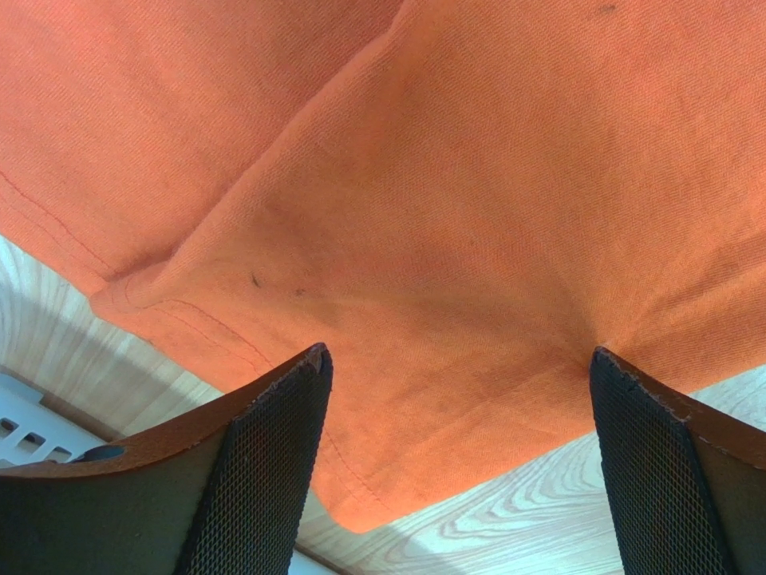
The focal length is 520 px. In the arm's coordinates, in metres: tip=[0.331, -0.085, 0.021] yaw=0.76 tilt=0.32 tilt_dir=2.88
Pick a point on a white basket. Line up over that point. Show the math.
White basket: pixel (5, 432)
Spot straight below the gripper: (462, 346)
Gap right in the image ≈ -0.169 m
Gap up in the image ≈ -0.052 m
Image right, in the arm's axes = (cos(yaw), sin(yaw)) = (cos(0.76), sin(0.76)) = (0.725, 0.689)
Image up, in the arm's axes = (-sin(yaw), cos(yaw)) = (-0.689, 0.725)
Move = gap right × image right + gap up × image up = -0.169 × (0.725, 0.689) + (-0.052) × (-0.689, 0.725) = (-0.087, -0.154) m
Goal = tip + move = (0.331, -0.085) + (-0.087, -0.154) = (0.244, -0.239) m
Length of the move = √((-0.087)² + (-0.154)²) = 0.177 m
Lined up before the move (within 0.02 m)? 0.177 ≥ 0.02, so no
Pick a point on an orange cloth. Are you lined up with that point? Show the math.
Orange cloth: pixel (470, 188)
Spot straight below the gripper: (462, 346)
Gap right in the image ≈ 0.001 m
Gap up in the image ≈ 0.050 m
Image right, in the arm's axes = (cos(yaw), sin(yaw)) = (cos(0.76), sin(0.76)) = (0.725, 0.689)
Image up, in the arm's axes = (-sin(yaw), cos(yaw)) = (-0.689, 0.725)
Move = gap right × image right + gap up × image up = 0.001 × (0.725, 0.689) + 0.050 × (-0.689, 0.725) = (-0.034, 0.037) m
Goal = tip + move = (0.331, -0.085) + (-0.034, 0.037) = (0.297, -0.048) m
Length of the move = √((-0.034)² + 0.037²) = 0.050 m
Lined up (within 0.02 m)? 0.050 ≥ 0.02, so no
